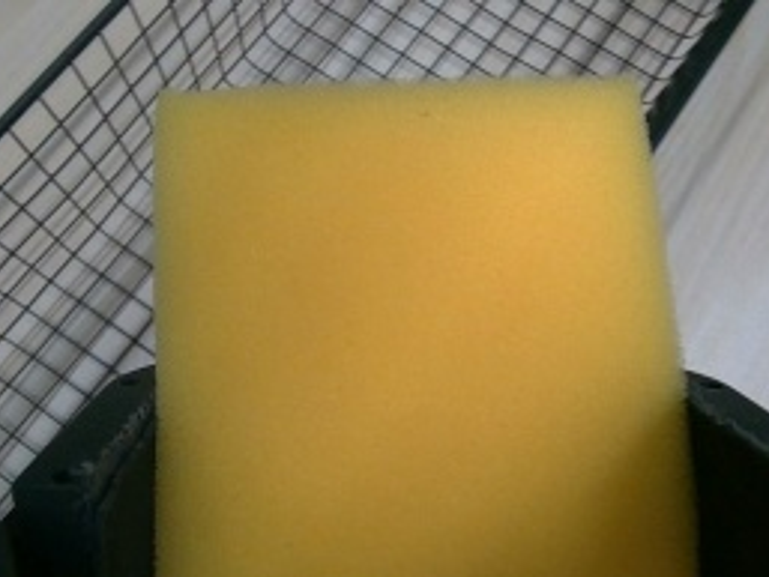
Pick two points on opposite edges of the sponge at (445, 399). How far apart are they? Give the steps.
Real size ≈ 6.5 cm
Opposite edges: (160, 399), (680, 399)
Size in pixels = 680 - 160 = 520 px
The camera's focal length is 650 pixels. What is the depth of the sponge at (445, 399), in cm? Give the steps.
Depth = focal length · real size / size in pixels = 650 · 6.5 / 520 = 8.1 cm
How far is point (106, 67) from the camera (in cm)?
26.1
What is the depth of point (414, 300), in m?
0.081
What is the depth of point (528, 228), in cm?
8.3
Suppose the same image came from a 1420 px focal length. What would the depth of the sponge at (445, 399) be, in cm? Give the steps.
Depth = focal length · real size / size in pixels = 1420 · 6.5 / 520 = 17.8 cm
